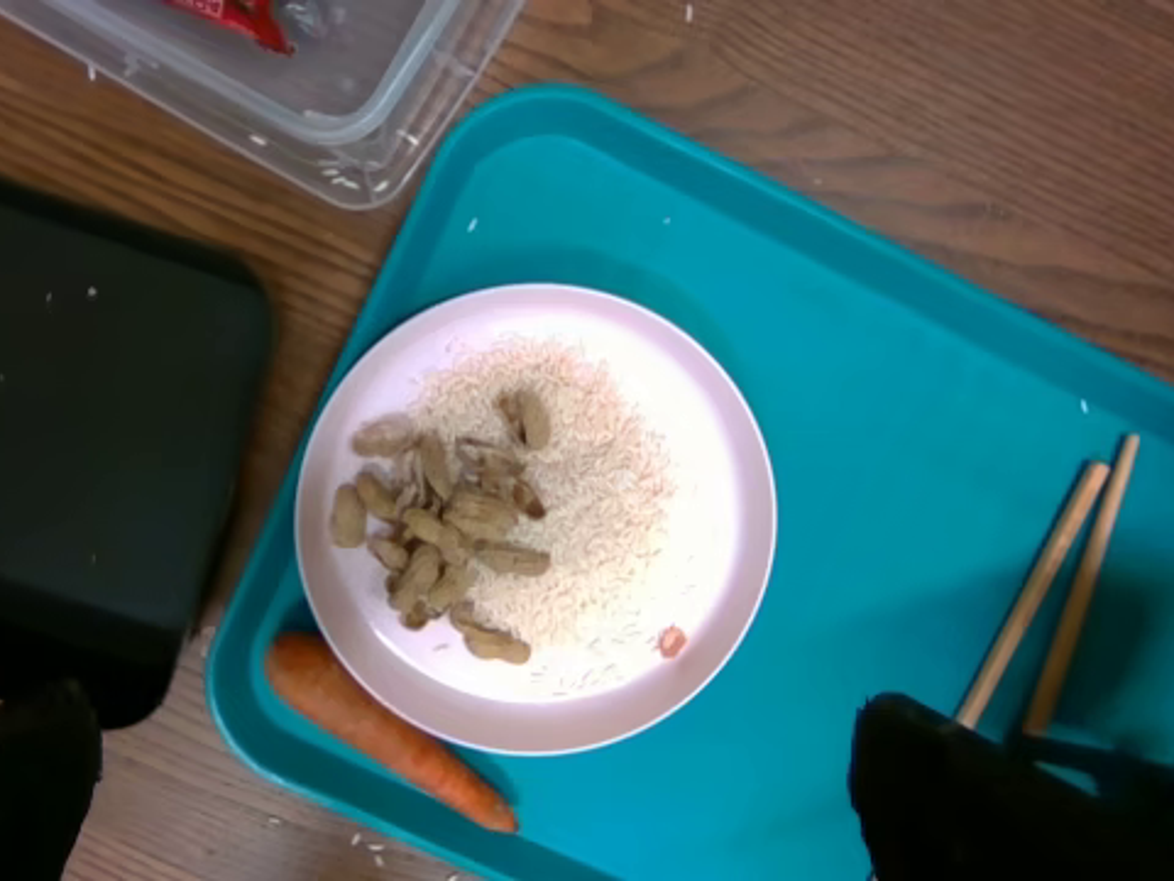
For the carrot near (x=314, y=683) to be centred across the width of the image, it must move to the right.
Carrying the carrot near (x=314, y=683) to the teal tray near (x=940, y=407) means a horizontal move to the right in the frame.
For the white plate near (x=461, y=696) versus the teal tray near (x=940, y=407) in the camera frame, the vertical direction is down.
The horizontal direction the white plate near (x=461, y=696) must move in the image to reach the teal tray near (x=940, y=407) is right.
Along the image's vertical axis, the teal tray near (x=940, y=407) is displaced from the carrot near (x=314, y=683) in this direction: up.
